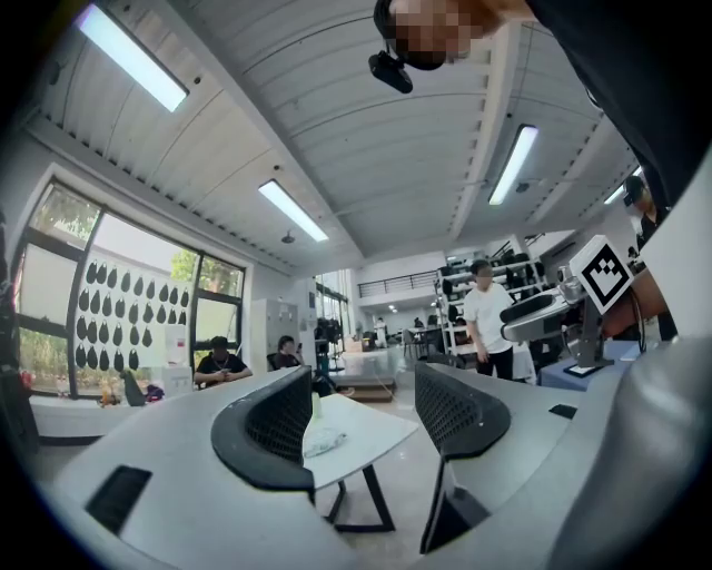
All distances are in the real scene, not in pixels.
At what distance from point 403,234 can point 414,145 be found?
71.47 inches

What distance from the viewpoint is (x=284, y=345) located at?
7.616 ft

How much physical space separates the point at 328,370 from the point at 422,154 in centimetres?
455.4

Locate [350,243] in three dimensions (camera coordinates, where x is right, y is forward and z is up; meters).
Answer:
(-0.176, 2.913, 0.711)

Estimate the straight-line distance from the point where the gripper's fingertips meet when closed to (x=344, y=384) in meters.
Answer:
3.562

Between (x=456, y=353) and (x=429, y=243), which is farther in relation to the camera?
(x=429, y=243)

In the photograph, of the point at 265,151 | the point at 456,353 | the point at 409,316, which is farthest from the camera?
the point at 409,316

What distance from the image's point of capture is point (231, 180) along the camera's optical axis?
1.449 metres

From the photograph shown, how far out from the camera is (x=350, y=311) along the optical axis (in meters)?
5.328

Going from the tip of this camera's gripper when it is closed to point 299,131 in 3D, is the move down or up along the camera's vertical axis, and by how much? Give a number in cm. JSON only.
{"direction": "up", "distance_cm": 142.5}

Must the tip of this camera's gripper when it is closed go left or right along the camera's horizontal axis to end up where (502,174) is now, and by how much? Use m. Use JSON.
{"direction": "right", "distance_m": 1.505}

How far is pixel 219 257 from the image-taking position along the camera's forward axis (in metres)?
2.450

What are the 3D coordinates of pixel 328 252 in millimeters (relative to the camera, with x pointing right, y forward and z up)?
(-687, 3505, 667)

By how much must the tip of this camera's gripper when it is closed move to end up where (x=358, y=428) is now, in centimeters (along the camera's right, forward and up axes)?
(-1.8, 50.4, -59.7)

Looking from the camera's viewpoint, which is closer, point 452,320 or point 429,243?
point 452,320

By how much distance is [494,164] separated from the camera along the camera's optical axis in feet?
5.016

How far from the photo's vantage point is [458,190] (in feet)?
6.739

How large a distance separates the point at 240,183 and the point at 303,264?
99.12 inches

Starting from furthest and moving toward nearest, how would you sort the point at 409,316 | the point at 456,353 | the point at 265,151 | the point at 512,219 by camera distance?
the point at 409,316, the point at 512,219, the point at 456,353, the point at 265,151

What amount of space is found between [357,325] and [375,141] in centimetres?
487.4

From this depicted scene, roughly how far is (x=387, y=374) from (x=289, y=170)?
367.6 centimetres

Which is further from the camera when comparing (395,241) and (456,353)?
(395,241)

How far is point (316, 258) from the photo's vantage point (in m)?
3.732

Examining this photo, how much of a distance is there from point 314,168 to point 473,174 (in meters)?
1.894

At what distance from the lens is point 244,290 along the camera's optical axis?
2860 mm

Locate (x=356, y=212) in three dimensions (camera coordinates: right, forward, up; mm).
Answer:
(-65, 2398, 1070)

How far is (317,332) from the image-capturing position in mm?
4608
